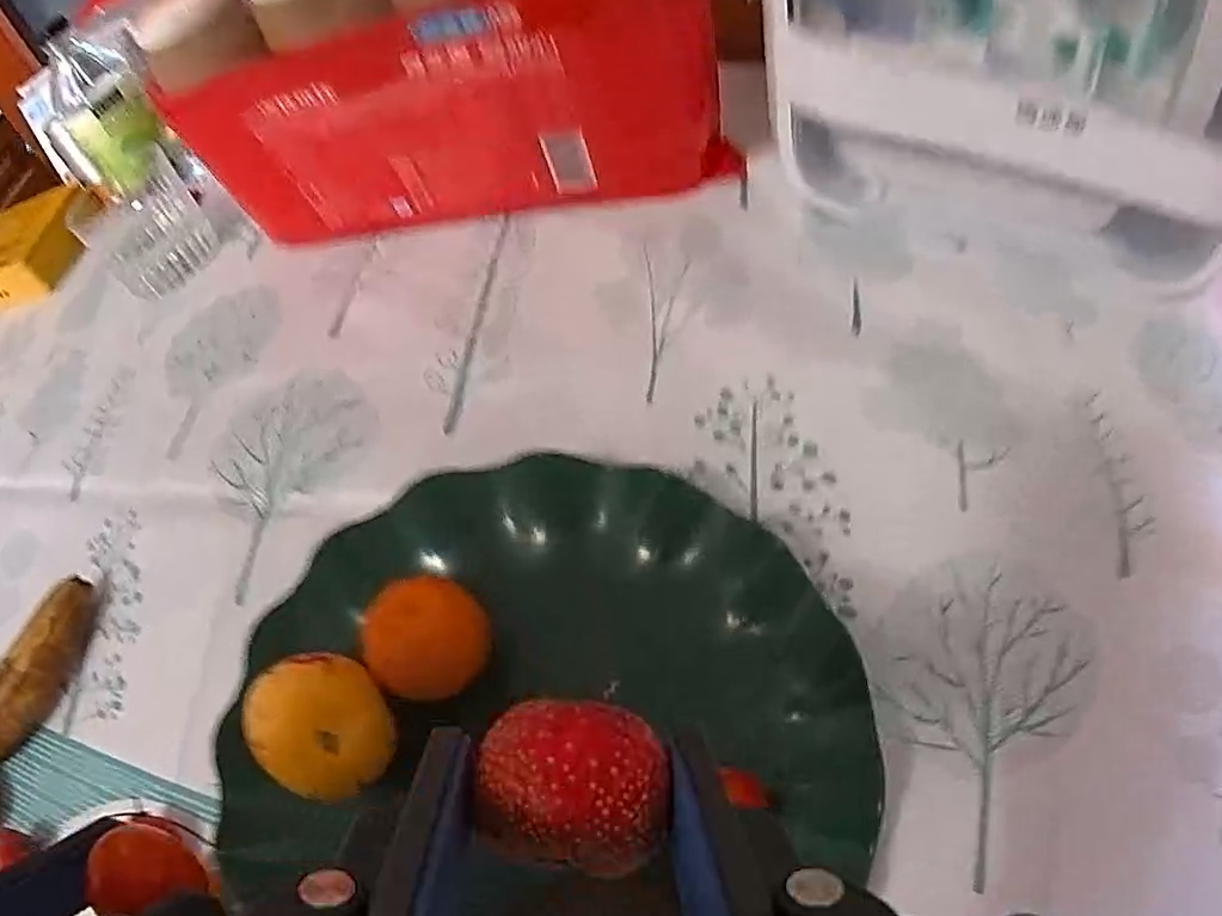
how far away is the yellow fruit located at (321, 731) from the camera in this shot
(Unit: centimetres)
=> 22.8 centimetres or so.
The speckled red fruit located at (573, 780) — how wide is it in reality (centimetres)?
=> Close to 3.0 centimetres.
Q: distance between the speckled red fruit located at (573, 780) and the small red tomato located at (135, 866) (centimetres)?
=> It comes to 10.9 centimetres.
What's the z-distance of the dark green scalloped plate located at (620, 585) from the camera (centimetres)?
=> 26.8 centimetres, roughly.
